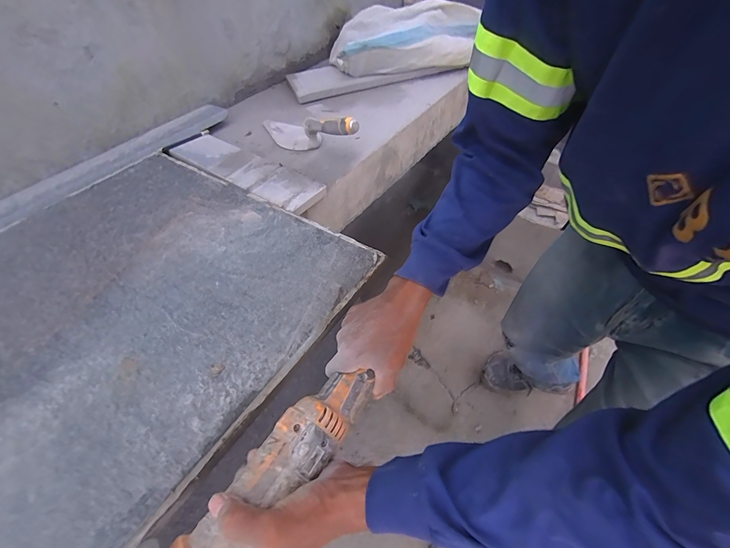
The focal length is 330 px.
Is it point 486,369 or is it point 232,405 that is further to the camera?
point 486,369

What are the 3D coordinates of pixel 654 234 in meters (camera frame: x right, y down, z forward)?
(0.211, -0.028, 0.240)

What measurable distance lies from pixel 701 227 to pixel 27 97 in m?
0.954

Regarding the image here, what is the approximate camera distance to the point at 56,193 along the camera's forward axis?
621 millimetres

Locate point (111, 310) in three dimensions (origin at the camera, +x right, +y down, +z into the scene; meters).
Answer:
(-0.338, 0.049, 0.439)

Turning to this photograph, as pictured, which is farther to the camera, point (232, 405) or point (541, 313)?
point (541, 313)

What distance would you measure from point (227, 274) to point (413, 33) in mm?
820

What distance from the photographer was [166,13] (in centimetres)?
72.3

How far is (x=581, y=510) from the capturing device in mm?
222

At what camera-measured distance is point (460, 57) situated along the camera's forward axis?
3.084 feet

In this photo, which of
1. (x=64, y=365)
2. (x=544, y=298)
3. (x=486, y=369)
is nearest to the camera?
(x=64, y=365)

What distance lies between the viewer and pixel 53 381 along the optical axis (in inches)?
14.90

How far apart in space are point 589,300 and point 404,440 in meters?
0.789

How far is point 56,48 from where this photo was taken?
2.007ft

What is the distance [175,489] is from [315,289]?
0.833 ft

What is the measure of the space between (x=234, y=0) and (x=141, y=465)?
103.1cm

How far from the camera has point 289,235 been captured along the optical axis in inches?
20.66

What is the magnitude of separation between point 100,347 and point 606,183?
22.01 inches

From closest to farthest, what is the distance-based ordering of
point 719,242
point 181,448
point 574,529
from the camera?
point 719,242
point 574,529
point 181,448

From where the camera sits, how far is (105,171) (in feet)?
2.175

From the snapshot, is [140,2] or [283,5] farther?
[283,5]

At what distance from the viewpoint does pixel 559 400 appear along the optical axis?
108.3cm

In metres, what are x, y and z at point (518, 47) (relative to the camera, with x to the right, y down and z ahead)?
(0.141, -0.208, 0.303)
